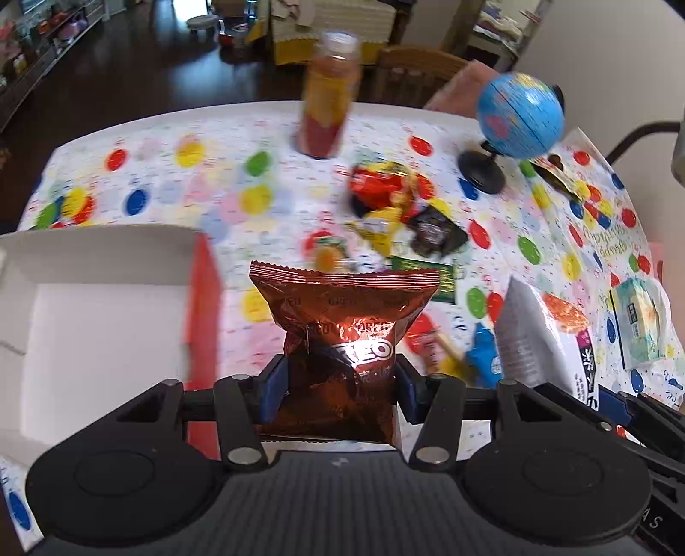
| which nearer the tall orange bottle located at (327, 99) or the open white box located at (98, 317) | open white box |
| distance between the wooden chair located at (415, 72) and the tall orange bottle located at (327, 99) (cm) | 62.7 |
| real distance the shiny brown Oreo packet located at (343, 338) to the blue globe located at (520, 118) (cm) | 40.1 |
| nearer the camera, the wooden chair located at (415, 72) or the shiny brown Oreo packet located at (343, 338) | shiny brown Oreo packet |
| the dotted tablecloth located at (171, 187) compared to the point at (531, 170), nearer | dotted tablecloth located at (171, 187) |
| depth at the blue globe located at (520, 118) (cm) | 33.6 |
| the point at (229, 430) camera range (cm) | 7.0 |
